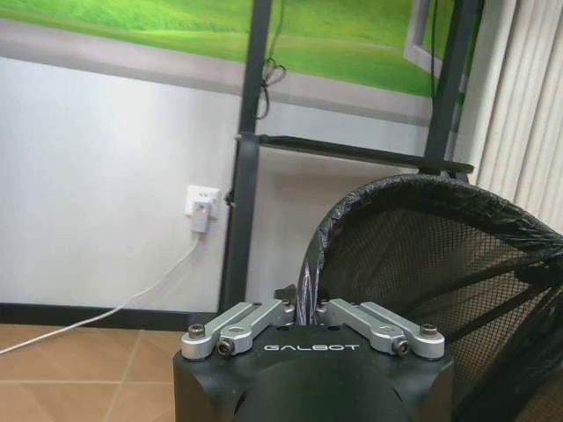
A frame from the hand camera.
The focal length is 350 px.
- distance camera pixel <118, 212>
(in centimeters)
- 93.9 cm
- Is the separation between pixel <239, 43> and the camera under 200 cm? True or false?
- True
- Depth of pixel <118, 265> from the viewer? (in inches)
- 38.0 in
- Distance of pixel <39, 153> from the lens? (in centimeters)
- 87.8 cm
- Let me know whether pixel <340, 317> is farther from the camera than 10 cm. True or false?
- True
